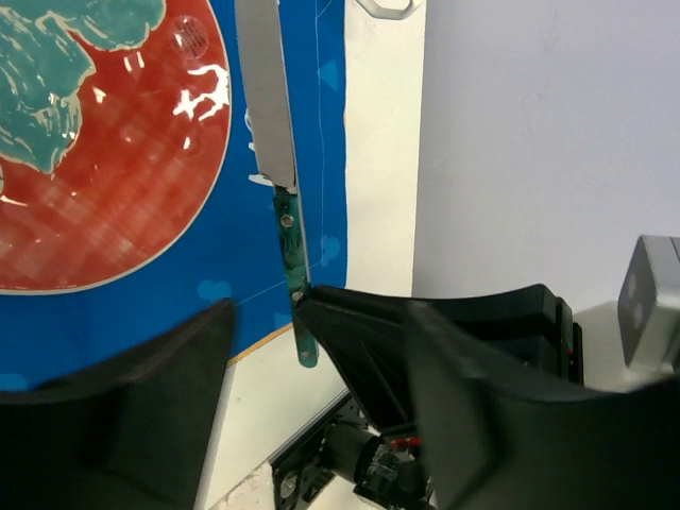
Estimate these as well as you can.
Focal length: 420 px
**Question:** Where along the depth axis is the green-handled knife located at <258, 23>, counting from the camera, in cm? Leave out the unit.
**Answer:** 14.2

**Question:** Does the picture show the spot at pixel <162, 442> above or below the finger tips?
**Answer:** below

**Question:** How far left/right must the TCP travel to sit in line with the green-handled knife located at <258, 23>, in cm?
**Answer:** left: 2.2

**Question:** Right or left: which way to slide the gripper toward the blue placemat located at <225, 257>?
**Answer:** left

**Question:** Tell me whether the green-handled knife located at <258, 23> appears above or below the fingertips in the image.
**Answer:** above

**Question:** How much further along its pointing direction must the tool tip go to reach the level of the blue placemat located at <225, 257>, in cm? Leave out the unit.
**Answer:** 13.6

